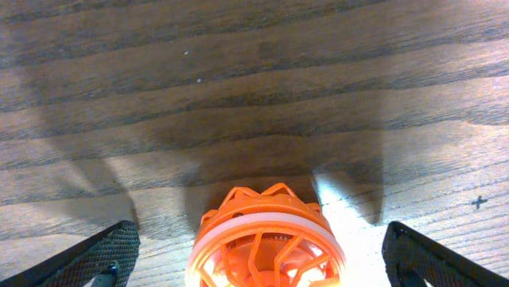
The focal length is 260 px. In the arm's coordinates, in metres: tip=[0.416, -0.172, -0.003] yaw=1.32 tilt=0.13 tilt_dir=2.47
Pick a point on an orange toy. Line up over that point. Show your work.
Orange toy: pixel (266, 238)
Where the gripper would land: (254, 235)
Error right in the image ≈ 0.003 m
Error up in the image ≈ 0.013 m
Image right, in the arm's axes = (cos(yaw), sin(yaw)) = (cos(1.32), sin(1.32)) = (0.248, 0.969)
Image up, in the arm's axes = (-sin(yaw), cos(yaw)) = (-0.969, 0.248)
Move = error right × image right + error up × image up = 0.003 × (0.248, 0.969) + 0.013 × (-0.969, 0.248) = (-0.012, 0.006) m
New position = tip + move = (0.416, -0.172) + (-0.012, 0.006) = (0.404, -0.166) m
Distance to move = √((-0.012)² + 0.006²) = 0.013 m
Lined up already (within 0.02 m)? 0.013 < 0.02, so yes
